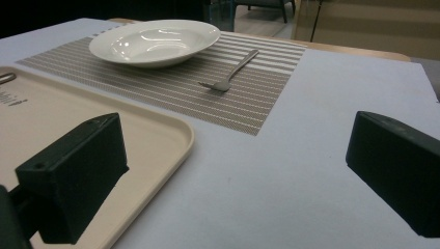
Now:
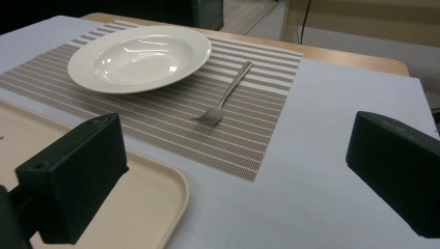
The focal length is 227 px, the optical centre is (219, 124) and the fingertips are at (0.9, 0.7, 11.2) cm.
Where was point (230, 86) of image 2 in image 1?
[236, 66]
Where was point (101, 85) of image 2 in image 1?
[117, 59]
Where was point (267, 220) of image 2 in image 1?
[268, 164]
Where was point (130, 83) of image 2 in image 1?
[143, 60]
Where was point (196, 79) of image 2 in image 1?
[205, 62]
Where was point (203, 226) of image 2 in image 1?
[206, 167]
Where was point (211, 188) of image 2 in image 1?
[215, 139]
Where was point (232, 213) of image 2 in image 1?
[235, 158]
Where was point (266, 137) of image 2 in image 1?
[269, 103]
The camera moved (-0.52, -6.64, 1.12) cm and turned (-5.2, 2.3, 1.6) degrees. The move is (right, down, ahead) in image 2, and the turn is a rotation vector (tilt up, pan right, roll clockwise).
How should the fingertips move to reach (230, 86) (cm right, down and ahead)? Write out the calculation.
Same point in image 1: (236, 66)
Lens distortion: small
Without the rotation = (236, 66) rotated by (5.2, -2.3, -1.6) degrees = (225, 43)
Parallax in y = 43 - 86 = -43 px
Pixels from centre = 43 - 124 = -81 px
Depth = (focal length * move down - pixels from centre * move ahead) / parallax = (227 * (-6.64) - (-81) * 1.12) / (-43) = (-1507.28 - (-90.72)) / (-43) = -1416.56 / (-43) = 32.9 cm
Right of the camera = (x - centre x) * depth / focal length = (230 - 219) * 32.9 / 227 = 1.6 cm
Down from the camera = (y - centre y) * depth / focal length = (86 - 124) * 32.9 / 227 = -5.5 cm
Offset = (right, down, depth) - fingertips = (1.6, -5.5, 32.9) - (0.9, 0.7, 11.2) = (0.7, -6.2, 21.7) cm
Would the fingertips close on that exact spot? no
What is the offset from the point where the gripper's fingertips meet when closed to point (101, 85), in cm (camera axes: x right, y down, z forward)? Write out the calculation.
Same point in image 1: (117, 59)
Lens distortion: small
Without the rotation = (117, 59) rotated by (5.2, -2.3, -1.6) degrees = (100, 38)
Parallax in y = 38 - 85 = -47 px
Pixels from centre = 38 - 124 = -86 px
Depth = (focal length * move down - pixels from centre * move ahead) / parallax = (227 * (-6.64) - (-86) * 1.12) / (-47) = (-1507.28 - (-96.32)) / (-47) = -1410.96 / (-47) = 30.0 cm
Right of the camera ≈ -15.8 cm
Down from the camera ≈ -5.2 cm
Offset = (right, down, depth) - fingertips = (-15.8, -5.2, 30.0) - (0.9, 0.7, 11.2) = (-16.7, -5.9, 18.8) cm
Would the fingertips close on that exact spot? no
